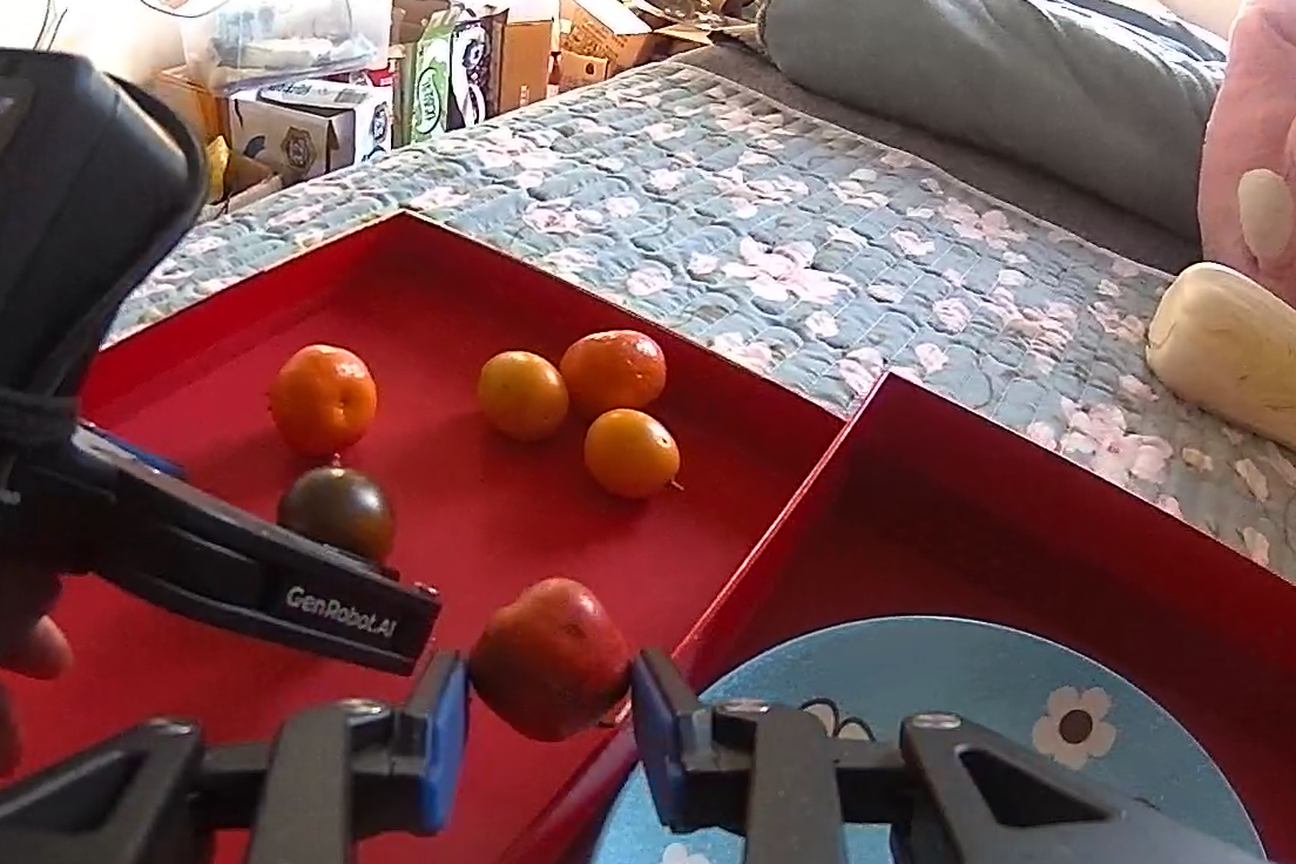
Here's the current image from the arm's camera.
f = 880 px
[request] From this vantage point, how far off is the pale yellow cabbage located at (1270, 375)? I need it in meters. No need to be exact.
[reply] Around 0.37 meters
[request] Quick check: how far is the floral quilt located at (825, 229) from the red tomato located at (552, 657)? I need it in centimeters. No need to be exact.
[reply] Around 45 centimeters
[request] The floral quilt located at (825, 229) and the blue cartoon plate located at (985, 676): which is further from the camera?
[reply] The floral quilt
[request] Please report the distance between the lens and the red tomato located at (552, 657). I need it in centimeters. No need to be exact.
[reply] Around 14 centimeters
